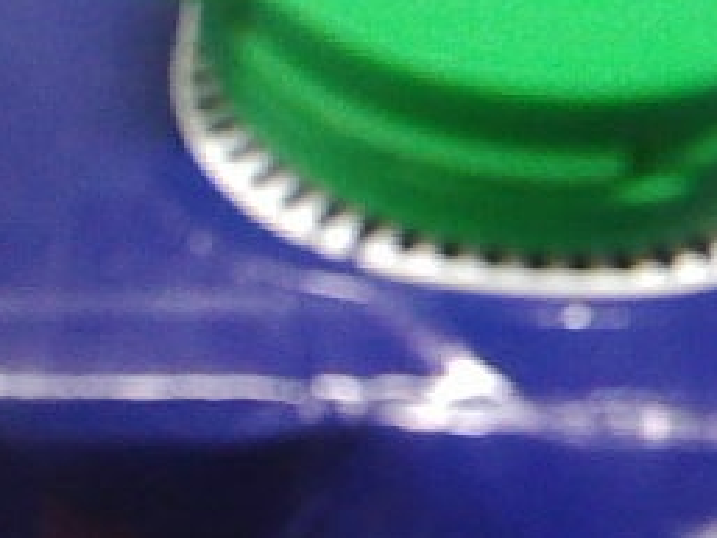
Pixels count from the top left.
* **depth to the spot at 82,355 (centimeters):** 5.4
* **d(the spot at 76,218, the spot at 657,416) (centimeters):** 2.5
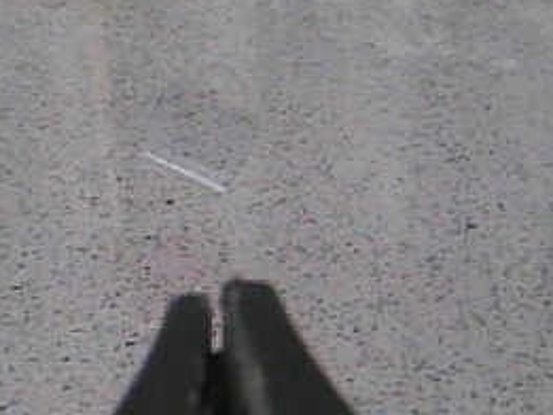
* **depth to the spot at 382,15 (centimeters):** 55.6
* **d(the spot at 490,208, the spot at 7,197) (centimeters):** 18.3
